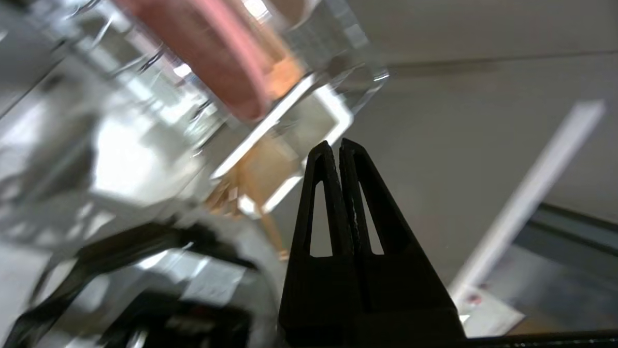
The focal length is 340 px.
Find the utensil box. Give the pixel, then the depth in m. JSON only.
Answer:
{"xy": [340, 118], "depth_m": 0.423}

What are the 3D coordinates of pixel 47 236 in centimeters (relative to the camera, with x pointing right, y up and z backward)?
(-61.8, -14.7, -80.6)

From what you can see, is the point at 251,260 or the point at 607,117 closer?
the point at 607,117

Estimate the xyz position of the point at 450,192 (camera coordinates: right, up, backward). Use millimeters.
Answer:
(137, -18, -324)

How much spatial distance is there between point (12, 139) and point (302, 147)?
27.87 inches

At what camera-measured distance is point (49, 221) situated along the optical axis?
0.80 meters

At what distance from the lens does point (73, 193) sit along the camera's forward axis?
80.7cm

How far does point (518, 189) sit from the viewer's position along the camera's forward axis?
278 mm

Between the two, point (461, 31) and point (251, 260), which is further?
point (251, 260)

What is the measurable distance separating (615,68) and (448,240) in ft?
0.84

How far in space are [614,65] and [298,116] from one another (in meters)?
0.33

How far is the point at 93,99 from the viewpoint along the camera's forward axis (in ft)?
2.52

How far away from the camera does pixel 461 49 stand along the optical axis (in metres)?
0.46

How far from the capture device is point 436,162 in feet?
1.19

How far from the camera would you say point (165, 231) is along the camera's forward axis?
0.76 metres

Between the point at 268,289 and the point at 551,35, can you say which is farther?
the point at 268,289

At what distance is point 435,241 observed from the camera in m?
0.30

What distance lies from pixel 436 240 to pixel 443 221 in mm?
19
